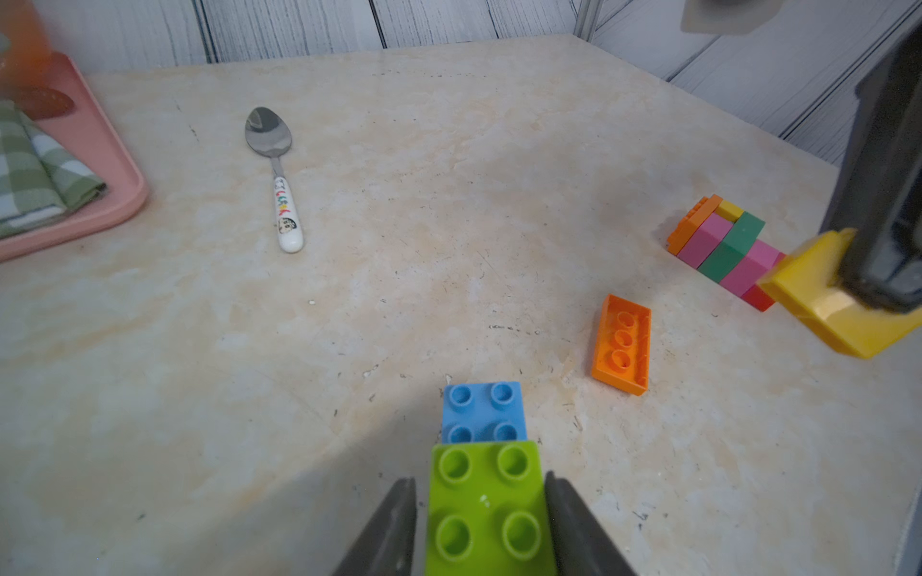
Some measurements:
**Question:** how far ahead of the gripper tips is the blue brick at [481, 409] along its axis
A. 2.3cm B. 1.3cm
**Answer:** A

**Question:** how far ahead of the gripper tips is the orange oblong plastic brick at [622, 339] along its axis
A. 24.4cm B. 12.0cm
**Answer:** B

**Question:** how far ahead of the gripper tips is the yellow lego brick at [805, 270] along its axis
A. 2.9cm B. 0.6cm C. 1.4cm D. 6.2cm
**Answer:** A

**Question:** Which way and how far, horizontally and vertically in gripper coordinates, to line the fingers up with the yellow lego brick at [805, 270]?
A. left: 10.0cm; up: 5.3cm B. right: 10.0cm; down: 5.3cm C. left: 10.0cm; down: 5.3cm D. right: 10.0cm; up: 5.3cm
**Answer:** D

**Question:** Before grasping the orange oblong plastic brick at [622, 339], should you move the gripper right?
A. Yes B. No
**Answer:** A

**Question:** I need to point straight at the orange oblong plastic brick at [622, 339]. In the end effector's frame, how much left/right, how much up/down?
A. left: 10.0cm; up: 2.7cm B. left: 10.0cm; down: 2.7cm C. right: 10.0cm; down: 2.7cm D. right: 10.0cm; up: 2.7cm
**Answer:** C

